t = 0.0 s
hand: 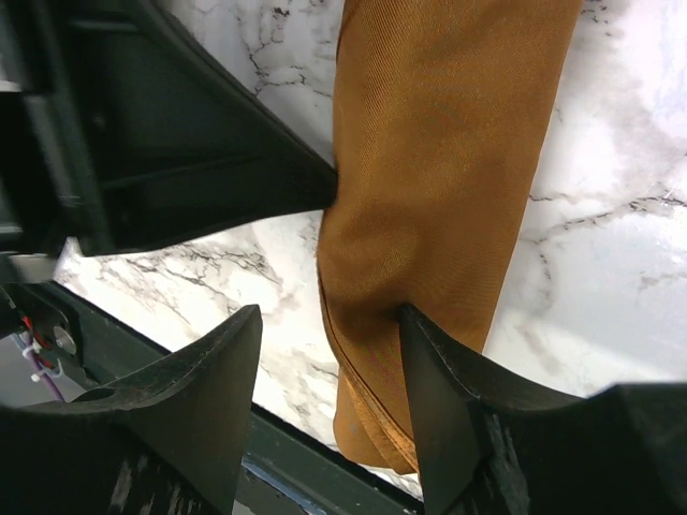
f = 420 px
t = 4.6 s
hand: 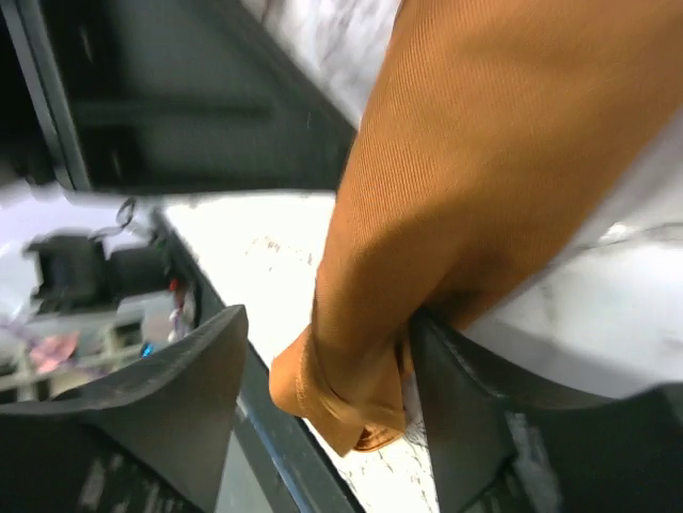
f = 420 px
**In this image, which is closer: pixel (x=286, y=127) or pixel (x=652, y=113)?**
pixel (x=652, y=113)

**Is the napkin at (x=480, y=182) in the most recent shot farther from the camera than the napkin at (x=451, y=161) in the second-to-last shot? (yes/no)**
no

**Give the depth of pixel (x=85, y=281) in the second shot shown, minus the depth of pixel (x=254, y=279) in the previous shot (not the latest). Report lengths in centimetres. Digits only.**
19.9

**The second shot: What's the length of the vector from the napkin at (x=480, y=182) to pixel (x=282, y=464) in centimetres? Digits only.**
30.2

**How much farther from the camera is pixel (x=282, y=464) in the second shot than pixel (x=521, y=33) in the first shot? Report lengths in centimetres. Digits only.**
21.6

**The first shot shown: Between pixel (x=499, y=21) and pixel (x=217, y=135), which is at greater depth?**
pixel (x=217, y=135)

